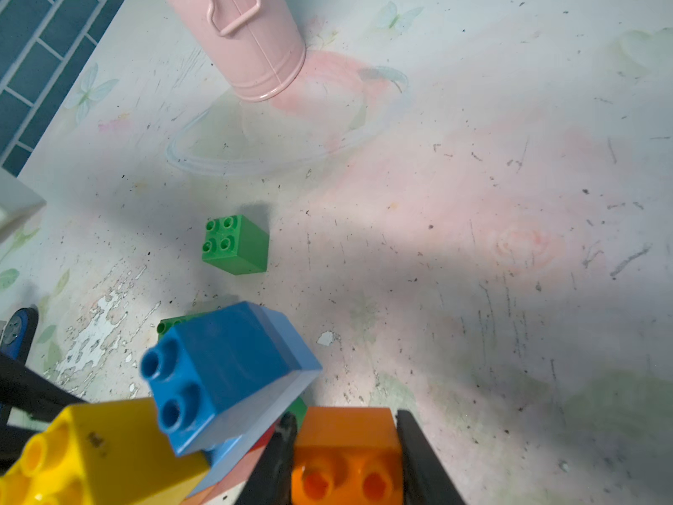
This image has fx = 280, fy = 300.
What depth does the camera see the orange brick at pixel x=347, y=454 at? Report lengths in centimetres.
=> It's about 7.2 cm away.
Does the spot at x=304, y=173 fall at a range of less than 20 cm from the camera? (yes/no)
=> No.
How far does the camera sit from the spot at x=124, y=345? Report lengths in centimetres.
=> 26.9 cm from the camera.
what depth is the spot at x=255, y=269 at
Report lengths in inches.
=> The spot at x=255, y=269 sits about 9.3 in away.
